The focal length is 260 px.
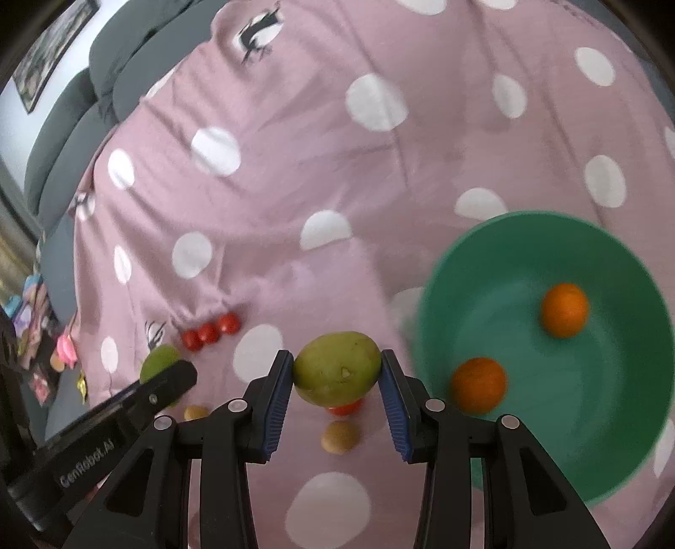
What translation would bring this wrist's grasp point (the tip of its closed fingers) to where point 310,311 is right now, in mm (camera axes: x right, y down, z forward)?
(-28, -12, 147)

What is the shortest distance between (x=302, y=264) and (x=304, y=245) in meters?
0.055

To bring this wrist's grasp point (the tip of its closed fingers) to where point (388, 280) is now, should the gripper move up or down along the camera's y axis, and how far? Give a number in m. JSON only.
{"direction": "up", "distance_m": 0.044}

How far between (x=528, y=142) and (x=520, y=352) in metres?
0.271

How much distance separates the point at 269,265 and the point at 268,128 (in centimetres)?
16.3

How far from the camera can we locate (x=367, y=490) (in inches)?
5.67

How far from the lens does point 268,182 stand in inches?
11.40

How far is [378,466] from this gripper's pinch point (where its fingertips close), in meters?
0.101

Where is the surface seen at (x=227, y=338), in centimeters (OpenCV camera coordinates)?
(-13.7, 6.1, 30.4)

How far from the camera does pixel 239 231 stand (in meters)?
0.340

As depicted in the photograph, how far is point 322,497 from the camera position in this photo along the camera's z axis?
152mm

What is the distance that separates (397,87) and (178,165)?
0.938 feet

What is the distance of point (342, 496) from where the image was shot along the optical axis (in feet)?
0.481

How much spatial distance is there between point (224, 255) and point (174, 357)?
218 mm

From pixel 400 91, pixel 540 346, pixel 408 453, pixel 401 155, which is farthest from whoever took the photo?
pixel 401 155

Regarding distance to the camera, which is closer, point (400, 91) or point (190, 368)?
point (190, 368)

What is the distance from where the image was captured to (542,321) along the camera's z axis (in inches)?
6.36

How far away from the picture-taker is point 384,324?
203 millimetres

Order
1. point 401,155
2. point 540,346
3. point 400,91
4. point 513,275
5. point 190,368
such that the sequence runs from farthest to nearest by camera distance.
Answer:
point 401,155 > point 400,91 > point 513,275 > point 540,346 > point 190,368

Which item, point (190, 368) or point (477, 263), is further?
point (477, 263)

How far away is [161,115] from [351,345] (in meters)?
0.368

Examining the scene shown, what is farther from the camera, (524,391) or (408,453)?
(524,391)

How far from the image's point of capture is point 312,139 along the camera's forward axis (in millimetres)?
258

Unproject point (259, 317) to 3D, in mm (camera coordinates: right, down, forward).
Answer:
(-92, 34, 303)

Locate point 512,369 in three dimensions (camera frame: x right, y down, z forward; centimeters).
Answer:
(14.0, 6.4, 16.6)

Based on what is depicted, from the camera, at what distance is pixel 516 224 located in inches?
6.30

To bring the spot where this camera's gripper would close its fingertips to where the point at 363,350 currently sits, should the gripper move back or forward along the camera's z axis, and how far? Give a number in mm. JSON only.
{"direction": "back", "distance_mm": 26}
